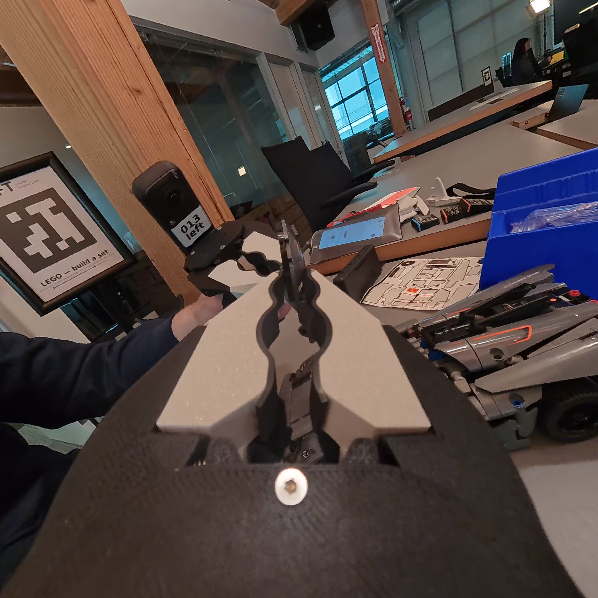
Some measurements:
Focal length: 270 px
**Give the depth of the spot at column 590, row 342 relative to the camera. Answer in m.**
~0.17 m

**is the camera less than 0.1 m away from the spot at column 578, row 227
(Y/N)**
N

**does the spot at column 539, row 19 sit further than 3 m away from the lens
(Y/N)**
Y

